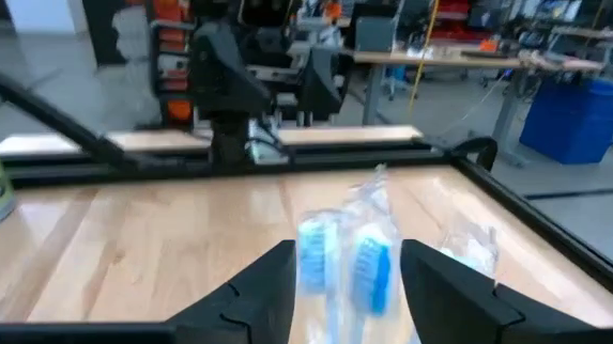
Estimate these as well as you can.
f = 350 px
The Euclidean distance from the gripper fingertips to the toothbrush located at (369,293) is 2.4 centimetres.
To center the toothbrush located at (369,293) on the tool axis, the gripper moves 0.9 centimetres right and 2.1 centimetres down.
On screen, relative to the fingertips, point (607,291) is lower.
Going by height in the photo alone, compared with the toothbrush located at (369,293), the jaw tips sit higher.
